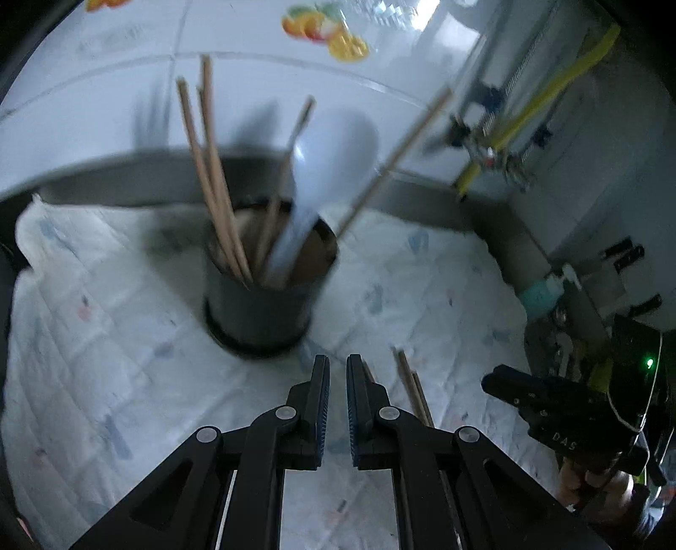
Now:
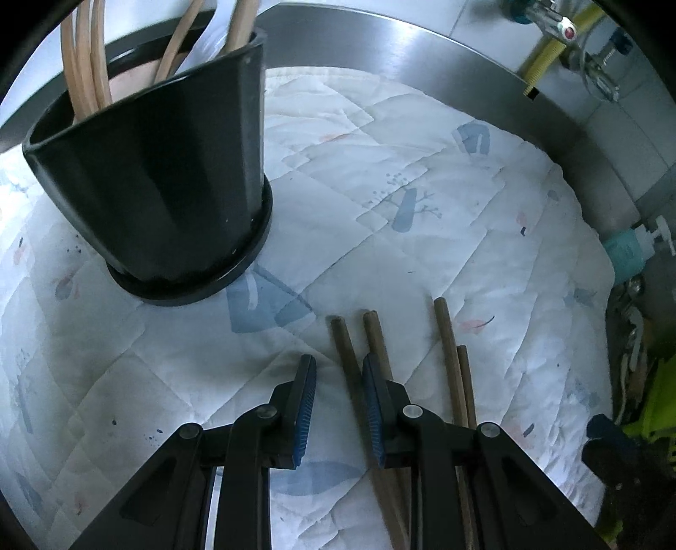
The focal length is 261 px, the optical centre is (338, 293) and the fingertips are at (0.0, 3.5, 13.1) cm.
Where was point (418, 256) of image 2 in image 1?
[386, 327]
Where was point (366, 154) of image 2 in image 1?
[353, 266]
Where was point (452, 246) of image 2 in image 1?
[405, 319]
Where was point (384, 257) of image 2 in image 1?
[368, 329]
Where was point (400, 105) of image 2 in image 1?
[371, 227]
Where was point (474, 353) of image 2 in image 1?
[422, 376]
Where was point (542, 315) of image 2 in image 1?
[465, 352]
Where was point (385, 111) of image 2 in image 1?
[362, 233]
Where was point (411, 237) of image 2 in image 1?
[381, 316]
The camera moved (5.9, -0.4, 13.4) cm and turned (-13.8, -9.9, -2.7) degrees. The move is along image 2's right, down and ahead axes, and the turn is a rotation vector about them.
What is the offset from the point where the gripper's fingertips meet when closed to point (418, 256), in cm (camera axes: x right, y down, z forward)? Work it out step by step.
Same point in image 1: (386, 327)
Lens distortion: small
With the camera's turn undone = (386, 327) rotated by (13.8, 9.9, 2.7) degrees = (434, 267)
Shift in x = 434 − 418 = 16 px
Pixels from centre = 434 − 338 = 96 px
Depth = (focal length × move right − pixels from centre × move ahead) / shift = (261 × 5.9 − 96 × 13.4) / 16 = (1539.9 − 1286.4) / 16 = 253.5 / 16 = 15.8 cm
Right of the camera = (x − centre x) × depth / focal length = (418 − 338) × 15.8 / 261 = 4.8 cm
Down from the camera = (y − centre y) × depth / focal length = (256 − 293) × 15.8 / 261 = -2.2 cm
From the fingertips = (right, down, depth) − fingertips = (4.8, -2.2, 15.8) − (0.0, 3.5, 13.1) = (4.8, -5.7, 2.7) cm
Between the fingers? no
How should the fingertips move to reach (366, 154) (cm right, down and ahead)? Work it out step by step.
Same point in image 1: (353, 266)
Lens distortion: too large to triangulate
Estimated depth ≈ 18.9 cm
Right of the camera ≈ 2.2 cm
Down from the camera ≈ -11.2 cm
From the fingertips = (right, down, depth) − fingertips = (2.2, -11.2, 18.9) − (0.0, 3.5, 13.1) = (2.2, -14.7, 5.8) cm
Between the fingers? no
